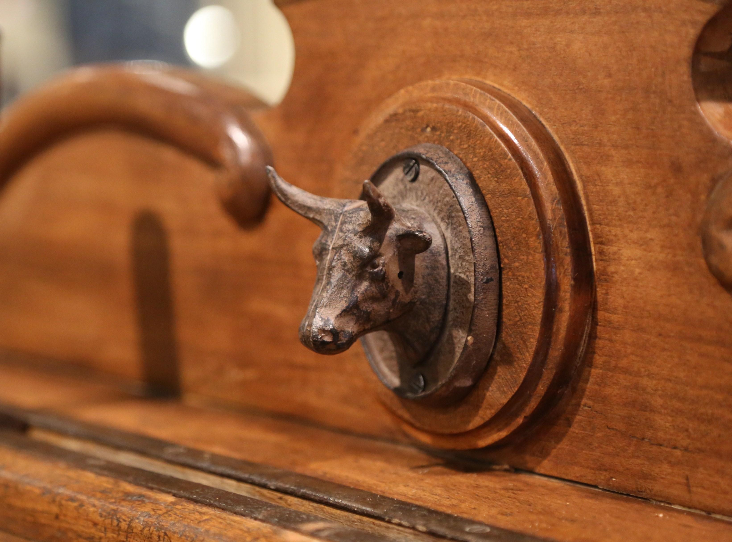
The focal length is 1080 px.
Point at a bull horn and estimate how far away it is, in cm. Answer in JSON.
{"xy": [307, 201], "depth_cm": 34.6}
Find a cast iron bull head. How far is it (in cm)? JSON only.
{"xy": [371, 271], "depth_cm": 32.7}
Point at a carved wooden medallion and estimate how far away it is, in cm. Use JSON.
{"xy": [523, 252], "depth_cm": 33.4}
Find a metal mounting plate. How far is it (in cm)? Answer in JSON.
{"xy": [464, 279], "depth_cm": 34.3}
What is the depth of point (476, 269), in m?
0.339
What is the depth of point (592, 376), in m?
0.334
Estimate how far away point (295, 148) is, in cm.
41.3
